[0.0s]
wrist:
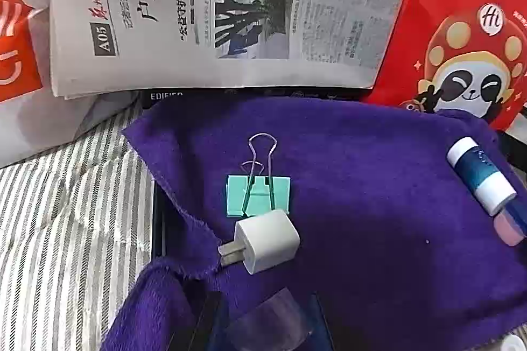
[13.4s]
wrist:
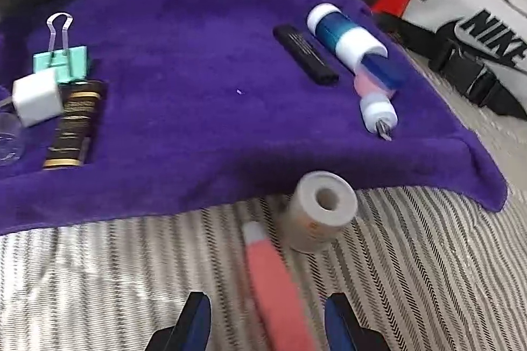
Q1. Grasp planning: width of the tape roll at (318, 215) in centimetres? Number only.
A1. 2.7

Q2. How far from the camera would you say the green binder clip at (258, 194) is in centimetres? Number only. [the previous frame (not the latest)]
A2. 21.4

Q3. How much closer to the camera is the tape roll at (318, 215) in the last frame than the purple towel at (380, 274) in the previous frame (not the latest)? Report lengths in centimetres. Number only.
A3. 6.8

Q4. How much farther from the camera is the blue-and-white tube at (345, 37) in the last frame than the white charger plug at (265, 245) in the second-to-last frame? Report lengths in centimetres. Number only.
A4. 5.6

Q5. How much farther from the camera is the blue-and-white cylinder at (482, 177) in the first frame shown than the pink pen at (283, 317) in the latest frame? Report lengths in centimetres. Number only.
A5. 12.4

